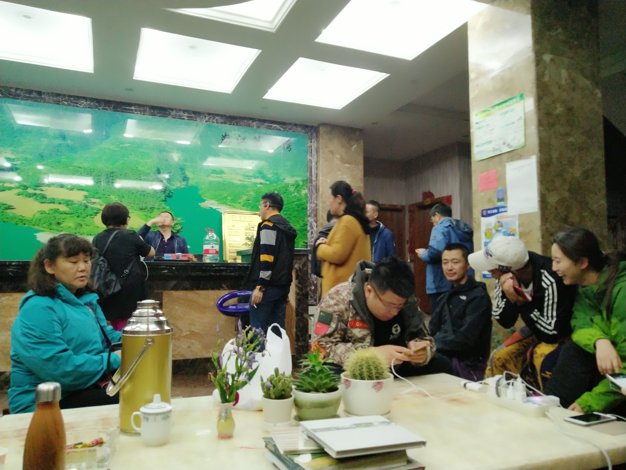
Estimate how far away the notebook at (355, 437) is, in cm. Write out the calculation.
Opposite edges: (299, 425), (425, 443)
True size ≈ 29.4 cm
Apparent size = √((425 − 299)² + (443 − 425)²) = 127 px
Focal length ≈ 490 px
Depth = focal length × true size / apparent size = 490 × 29.4 / 127 = 113.4 cm
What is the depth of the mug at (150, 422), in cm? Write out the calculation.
Opposite edges: (155, 393), (155, 445)
True size ≈ 13.3 cm
Apparent size = 445 − 393 = 52 px
Depth = focal length × true size / apparent size = 490 × 13.3 / 52 = 125.3 cm
